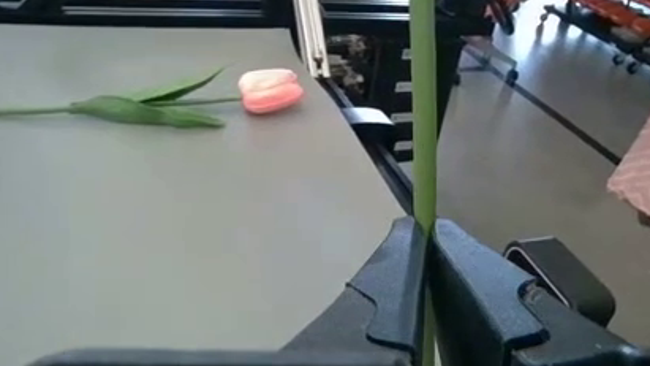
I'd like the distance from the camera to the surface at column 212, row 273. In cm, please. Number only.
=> 26.3
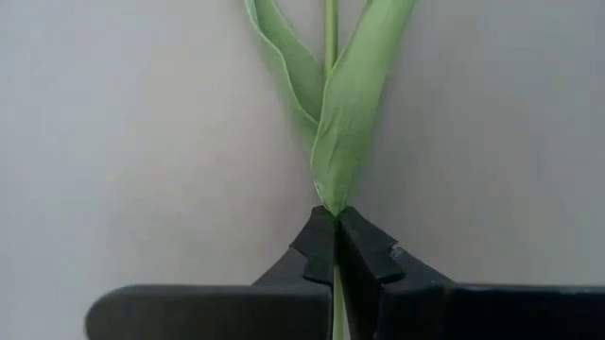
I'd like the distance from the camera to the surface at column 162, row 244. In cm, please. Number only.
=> 11.7
